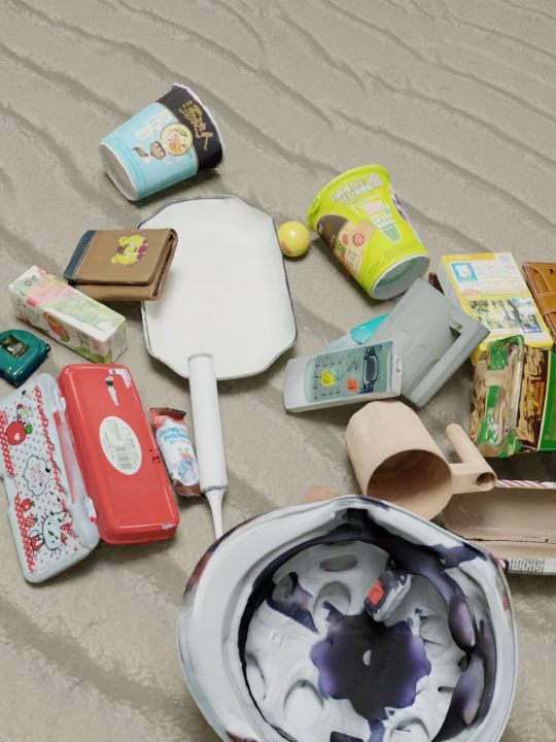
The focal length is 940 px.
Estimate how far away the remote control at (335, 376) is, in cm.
94.5
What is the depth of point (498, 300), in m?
1.024
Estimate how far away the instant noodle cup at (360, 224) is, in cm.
107.0
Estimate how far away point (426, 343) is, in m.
0.914
